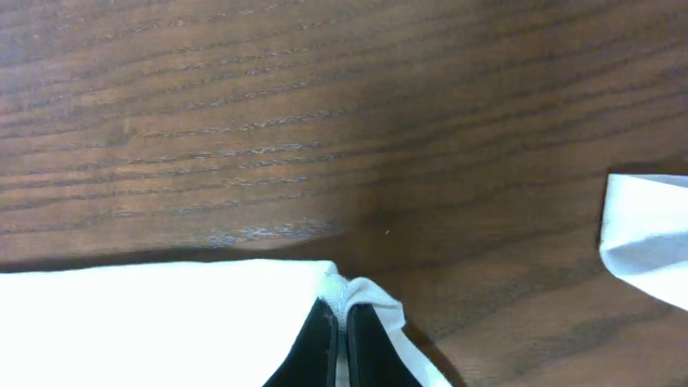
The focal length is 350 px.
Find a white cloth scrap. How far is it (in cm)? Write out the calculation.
Pixel: (645, 232)
Edges: (643, 174), (643, 291)
Size in the image = 291 - 174 = 117 px
Actual size ≈ 3.6 cm
Distance = focal length × actual size / size in the image = 350 × 3.6 / 117 = 10.8 cm
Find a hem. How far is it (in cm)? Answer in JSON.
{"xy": [194, 321], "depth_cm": 12.7}
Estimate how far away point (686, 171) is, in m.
0.110
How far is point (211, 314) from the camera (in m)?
0.126
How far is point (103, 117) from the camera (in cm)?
13.6
